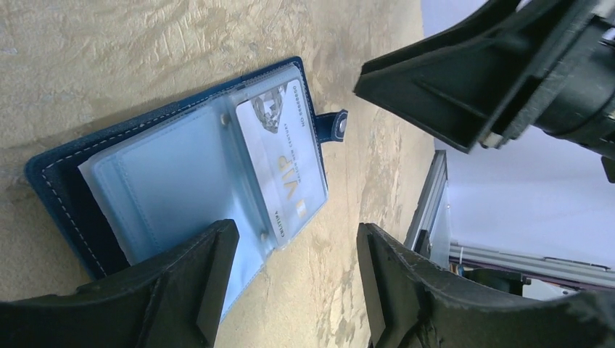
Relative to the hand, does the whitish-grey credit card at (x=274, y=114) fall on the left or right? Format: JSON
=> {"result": "left"}
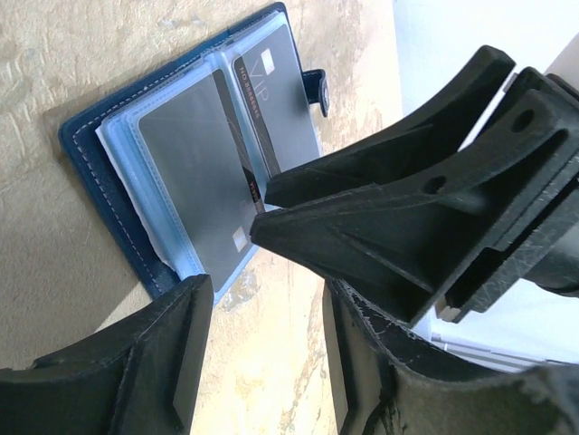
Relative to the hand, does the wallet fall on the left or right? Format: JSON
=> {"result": "left"}
